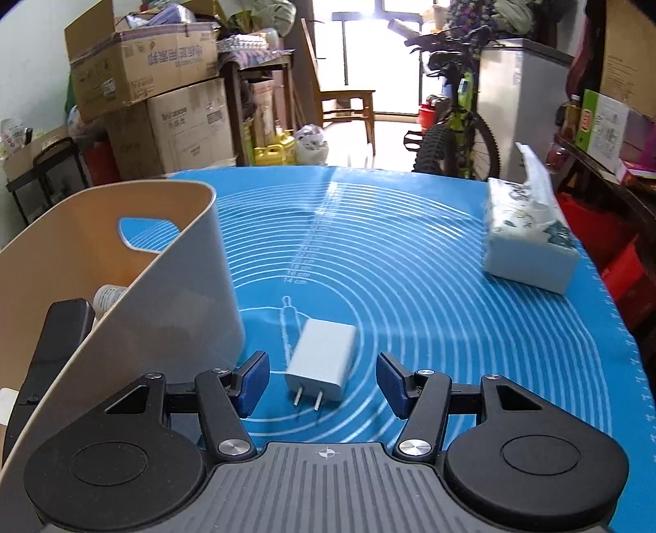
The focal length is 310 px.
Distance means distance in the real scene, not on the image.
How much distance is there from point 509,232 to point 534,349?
0.333ft

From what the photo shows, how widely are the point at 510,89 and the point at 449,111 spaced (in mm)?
597

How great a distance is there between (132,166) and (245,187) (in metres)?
0.703

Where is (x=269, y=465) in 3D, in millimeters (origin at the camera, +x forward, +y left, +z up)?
(53, 11, -34)

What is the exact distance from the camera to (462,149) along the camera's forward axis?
2.298 ft

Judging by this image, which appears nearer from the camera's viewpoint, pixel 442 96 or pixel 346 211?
pixel 346 211

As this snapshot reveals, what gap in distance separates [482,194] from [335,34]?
9.267ft

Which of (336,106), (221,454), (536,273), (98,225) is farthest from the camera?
(336,106)

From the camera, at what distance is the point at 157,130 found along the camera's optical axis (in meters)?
0.718

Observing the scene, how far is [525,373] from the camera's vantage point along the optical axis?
184mm

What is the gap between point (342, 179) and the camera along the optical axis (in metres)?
0.432

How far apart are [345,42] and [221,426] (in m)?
3.164

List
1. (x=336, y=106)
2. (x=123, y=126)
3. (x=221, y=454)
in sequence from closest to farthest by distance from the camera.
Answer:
(x=221, y=454) → (x=123, y=126) → (x=336, y=106)

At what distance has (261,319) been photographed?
241mm

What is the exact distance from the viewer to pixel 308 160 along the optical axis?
1.624 metres

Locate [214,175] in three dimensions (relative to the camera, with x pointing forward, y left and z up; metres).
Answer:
(0.494, 0.200, 0.204)

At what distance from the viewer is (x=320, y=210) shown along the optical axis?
0.363 m

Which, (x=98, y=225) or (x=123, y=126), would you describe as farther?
(x=123, y=126)

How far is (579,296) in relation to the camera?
0.233m

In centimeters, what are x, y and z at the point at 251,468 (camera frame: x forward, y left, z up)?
(5.1, 1.5, -3.5)

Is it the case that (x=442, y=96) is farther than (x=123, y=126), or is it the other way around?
(x=442, y=96)

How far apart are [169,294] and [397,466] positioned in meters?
0.106

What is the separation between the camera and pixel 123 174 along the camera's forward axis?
0.850 meters
